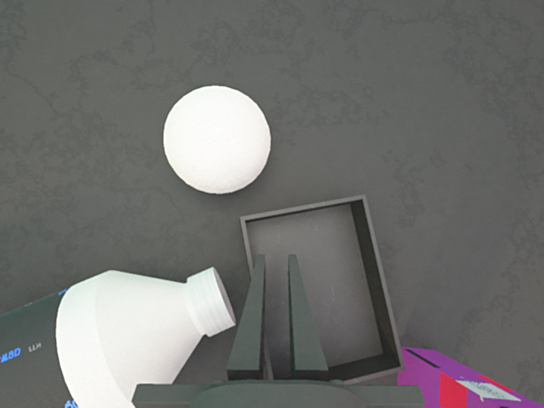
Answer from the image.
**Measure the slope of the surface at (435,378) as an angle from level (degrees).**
90 deg

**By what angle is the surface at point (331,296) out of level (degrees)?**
0 deg

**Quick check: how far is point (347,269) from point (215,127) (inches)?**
5 in

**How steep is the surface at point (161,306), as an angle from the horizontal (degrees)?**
42 deg

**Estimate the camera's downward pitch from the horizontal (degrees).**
80 deg

